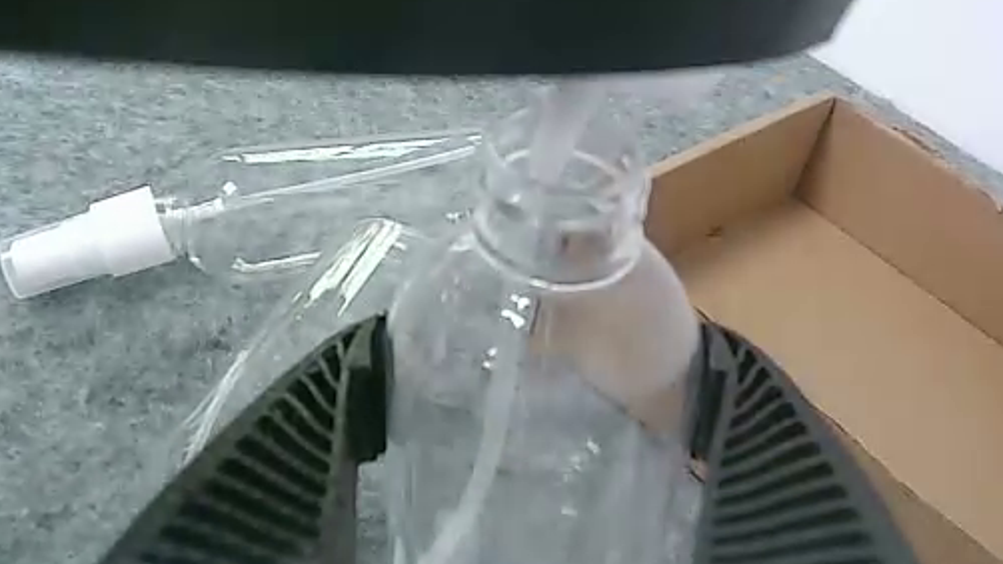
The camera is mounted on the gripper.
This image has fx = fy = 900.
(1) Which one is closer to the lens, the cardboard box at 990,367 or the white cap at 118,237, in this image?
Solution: the white cap
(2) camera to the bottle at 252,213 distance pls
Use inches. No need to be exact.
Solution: 12in
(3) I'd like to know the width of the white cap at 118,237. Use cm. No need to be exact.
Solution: 2cm
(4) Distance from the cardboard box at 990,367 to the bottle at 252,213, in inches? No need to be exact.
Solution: 11in
